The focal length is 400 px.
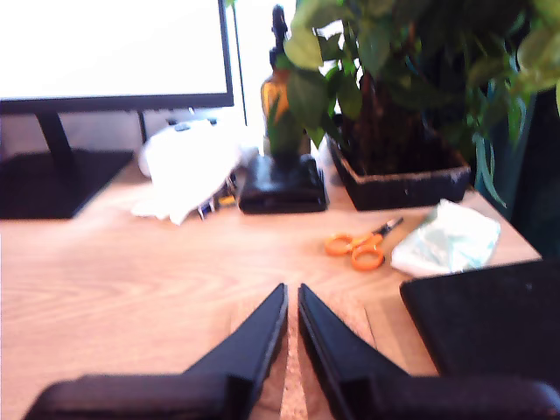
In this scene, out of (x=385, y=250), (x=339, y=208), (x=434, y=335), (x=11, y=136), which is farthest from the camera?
(x=11, y=136)

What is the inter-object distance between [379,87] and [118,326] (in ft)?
1.112

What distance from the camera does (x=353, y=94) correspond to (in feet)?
1.424

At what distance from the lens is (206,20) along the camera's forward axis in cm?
37.1

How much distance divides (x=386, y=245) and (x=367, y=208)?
6.4 cm

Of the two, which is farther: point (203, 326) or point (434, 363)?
point (203, 326)

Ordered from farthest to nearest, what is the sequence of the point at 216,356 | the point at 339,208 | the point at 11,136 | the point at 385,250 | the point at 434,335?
the point at 11,136, the point at 339,208, the point at 385,250, the point at 434,335, the point at 216,356

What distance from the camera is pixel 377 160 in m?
0.468

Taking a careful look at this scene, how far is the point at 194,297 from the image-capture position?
319mm

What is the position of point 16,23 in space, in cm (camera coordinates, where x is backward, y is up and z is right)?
(-38.8, 18.3, -26.3)

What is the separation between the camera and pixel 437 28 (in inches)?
15.53

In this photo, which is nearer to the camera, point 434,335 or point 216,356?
point 216,356

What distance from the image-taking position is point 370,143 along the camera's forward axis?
464 millimetres

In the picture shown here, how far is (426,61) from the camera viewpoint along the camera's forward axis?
0.429m

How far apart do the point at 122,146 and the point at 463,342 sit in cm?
54.0

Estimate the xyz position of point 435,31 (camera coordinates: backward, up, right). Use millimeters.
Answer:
(-396, 177, 148)

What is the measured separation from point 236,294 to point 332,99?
247mm

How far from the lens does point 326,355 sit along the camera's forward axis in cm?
8.6

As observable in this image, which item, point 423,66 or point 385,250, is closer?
point 385,250

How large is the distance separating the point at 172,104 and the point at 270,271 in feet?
0.675

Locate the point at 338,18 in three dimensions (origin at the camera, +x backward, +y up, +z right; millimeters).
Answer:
(-379, 181, 50)

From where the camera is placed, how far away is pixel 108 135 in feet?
1.967

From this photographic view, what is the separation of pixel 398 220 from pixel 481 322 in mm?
158
